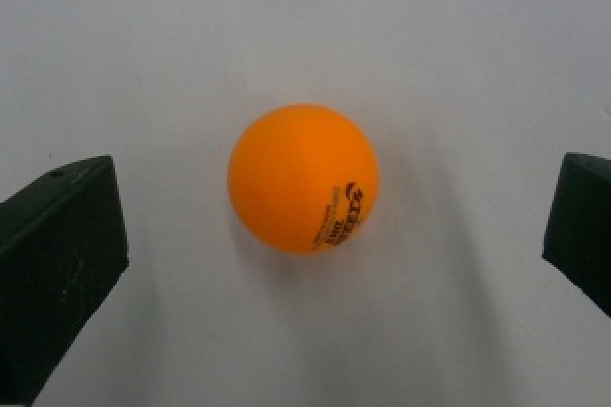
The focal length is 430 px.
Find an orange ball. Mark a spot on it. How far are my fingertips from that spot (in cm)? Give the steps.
Where the fingertips would meet: at (337, 202), depth ≈ 11.2 cm
Orange ball: at (303, 164), depth ≈ 9.9 cm
Ahead = object depth - fingertip depth = 9.9 - 11.2 = -1.3 cm
Right of the fingertips ≈ -0.9 cm
Down from the fingertips ≈ -0.9 cm
Distance = √(ahead² + right² + down²) = √((-1.3)² + (-0.9)² + (-0.9)²) = 1.8 cm
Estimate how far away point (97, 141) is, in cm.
14.2
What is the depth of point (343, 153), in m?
0.101
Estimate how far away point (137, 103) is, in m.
0.143
